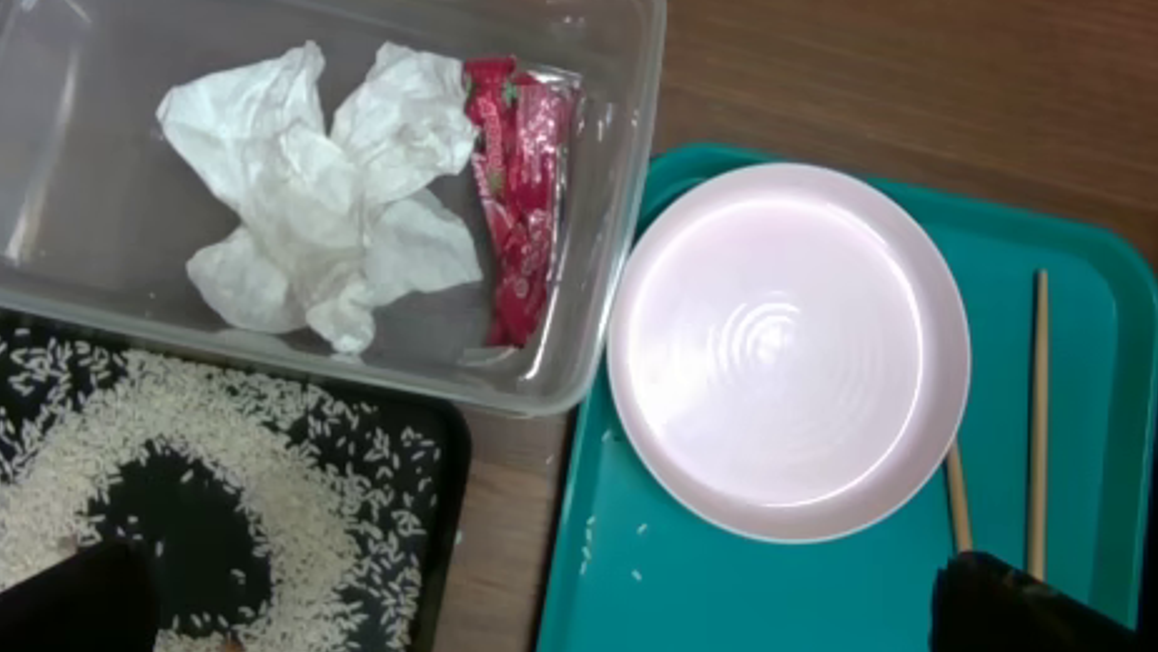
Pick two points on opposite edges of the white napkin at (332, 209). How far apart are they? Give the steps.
Actual size ≈ 14.6 cm
Opposite edges: (302, 49), (360, 350)
Apparent size = √((360 - 302)² + (350 - 49)²) = 307 px
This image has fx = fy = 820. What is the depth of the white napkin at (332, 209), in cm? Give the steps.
Distance from the camera = focal length · actual size / apparent size = 820 · 14.6 / 307 = 39.0 cm
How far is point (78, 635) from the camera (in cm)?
8.0
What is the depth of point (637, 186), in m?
0.333
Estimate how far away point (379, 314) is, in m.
0.394
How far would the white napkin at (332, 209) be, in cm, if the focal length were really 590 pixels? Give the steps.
Distance from the camera = focal length · actual size / apparent size = 590 · 14.6 / 307 = 28.1 cm
